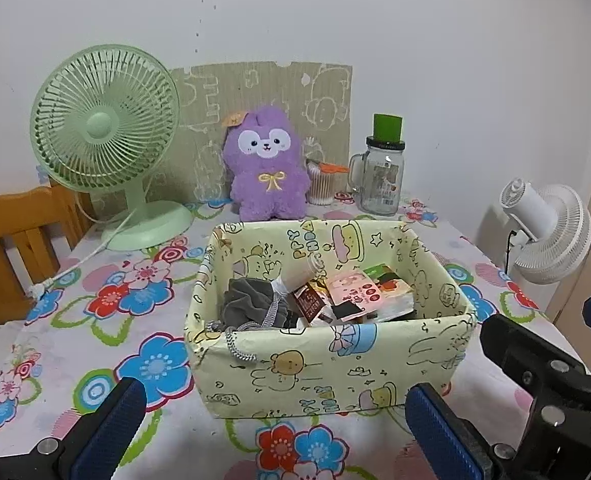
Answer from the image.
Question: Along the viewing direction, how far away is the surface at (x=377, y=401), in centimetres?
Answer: Roughly 20.8 centimetres from the viewpoint.

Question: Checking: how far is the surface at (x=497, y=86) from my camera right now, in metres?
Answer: Looks like 0.625 metres.

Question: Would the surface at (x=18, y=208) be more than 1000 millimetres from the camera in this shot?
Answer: No

